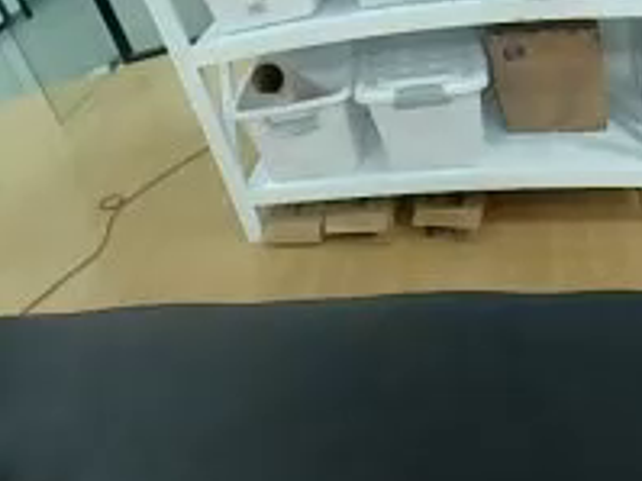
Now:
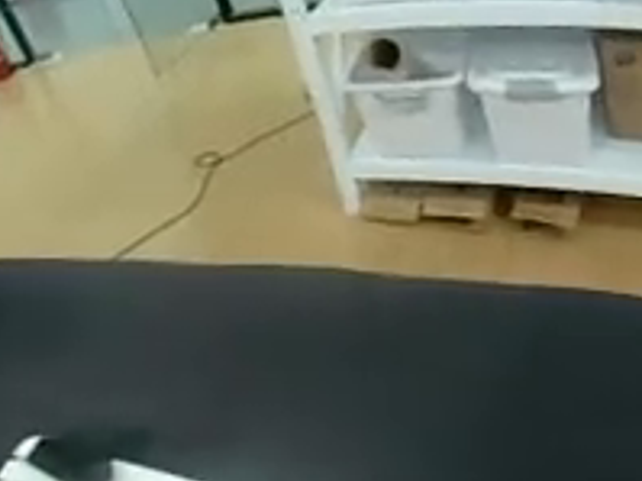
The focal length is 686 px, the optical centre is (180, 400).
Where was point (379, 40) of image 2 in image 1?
[262, 65]
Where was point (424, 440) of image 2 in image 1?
[250, 470]
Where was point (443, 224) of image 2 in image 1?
[347, 241]
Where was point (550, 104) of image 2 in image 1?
[440, 108]
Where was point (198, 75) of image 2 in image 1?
[100, 119]
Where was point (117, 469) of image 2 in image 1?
out of view
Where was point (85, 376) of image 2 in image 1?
out of view
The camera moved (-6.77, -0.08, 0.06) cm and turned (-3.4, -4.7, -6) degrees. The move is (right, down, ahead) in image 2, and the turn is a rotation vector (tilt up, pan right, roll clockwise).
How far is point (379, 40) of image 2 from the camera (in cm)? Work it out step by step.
Match in image 1: (262, 65)
Lens distortion: too large to triangulate
Depth by eye ≈ 131.7 cm
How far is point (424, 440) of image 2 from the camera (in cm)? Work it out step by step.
Match in image 1: (250, 470)
Lens distortion: too large to triangulate
Depth by eye ≈ 34.6 cm
